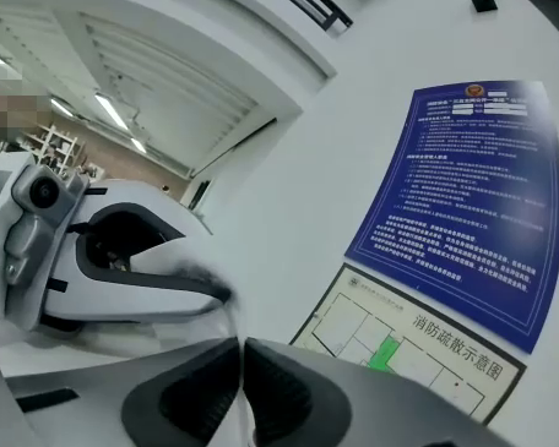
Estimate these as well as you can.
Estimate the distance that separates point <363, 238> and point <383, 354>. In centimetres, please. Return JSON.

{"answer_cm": 19.2}

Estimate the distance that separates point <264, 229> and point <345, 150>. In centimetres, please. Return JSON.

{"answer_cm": 34.4}

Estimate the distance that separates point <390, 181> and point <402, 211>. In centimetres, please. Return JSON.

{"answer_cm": 7.4}

